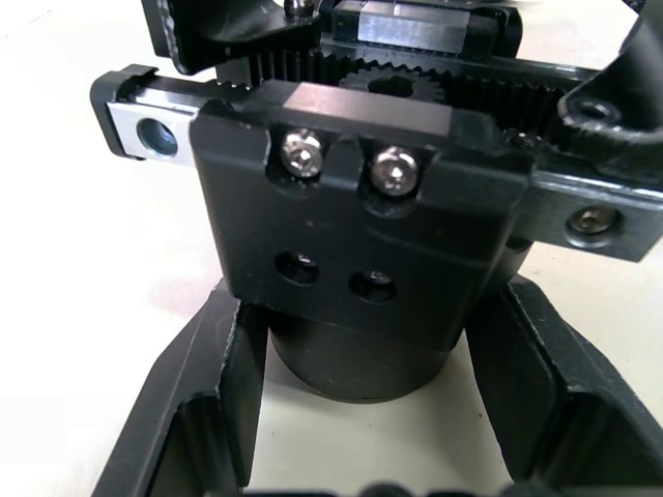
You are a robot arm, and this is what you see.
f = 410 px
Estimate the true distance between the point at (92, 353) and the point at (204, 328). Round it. About 5 centimetres
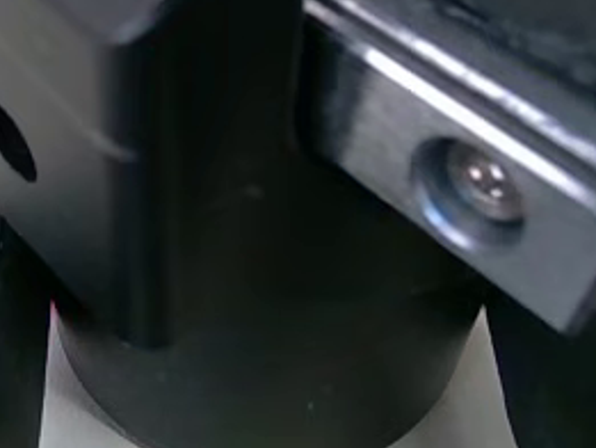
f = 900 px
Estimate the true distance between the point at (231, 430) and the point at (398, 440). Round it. About 2 centimetres
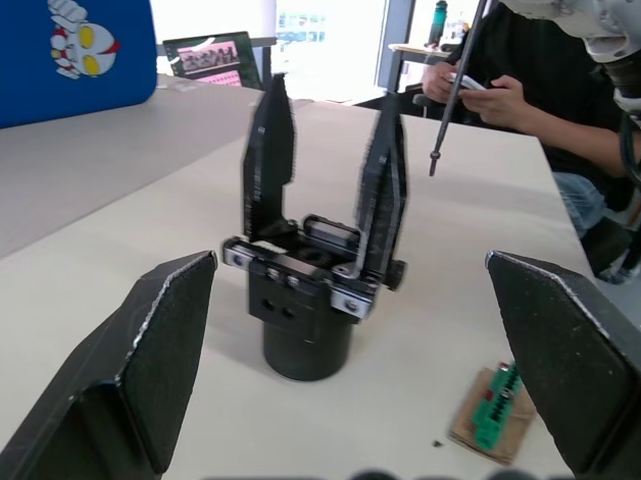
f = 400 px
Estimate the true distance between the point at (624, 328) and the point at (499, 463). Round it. About 13 centimetres
